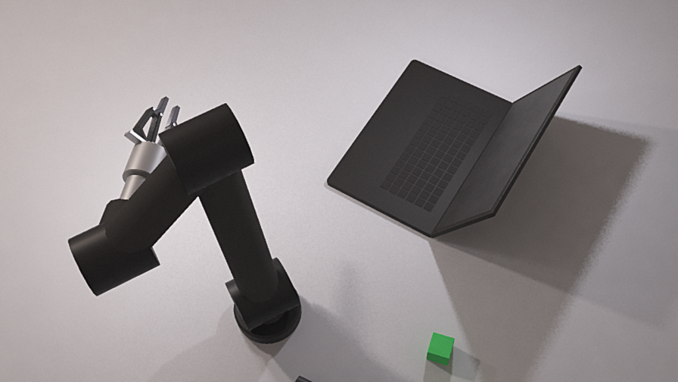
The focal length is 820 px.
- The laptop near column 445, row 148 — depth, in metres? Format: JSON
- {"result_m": 1.63}
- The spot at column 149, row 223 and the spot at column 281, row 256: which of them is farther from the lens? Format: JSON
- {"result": "spot at column 281, row 256"}
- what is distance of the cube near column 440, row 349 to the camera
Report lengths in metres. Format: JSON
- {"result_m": 1.40}
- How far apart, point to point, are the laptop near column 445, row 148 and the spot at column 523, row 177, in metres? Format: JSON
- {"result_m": 0.16}
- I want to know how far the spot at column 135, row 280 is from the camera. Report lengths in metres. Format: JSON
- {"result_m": 1.54}
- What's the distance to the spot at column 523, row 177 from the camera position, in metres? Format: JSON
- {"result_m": 1.61}
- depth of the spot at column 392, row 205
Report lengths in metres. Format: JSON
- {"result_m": 1.58}
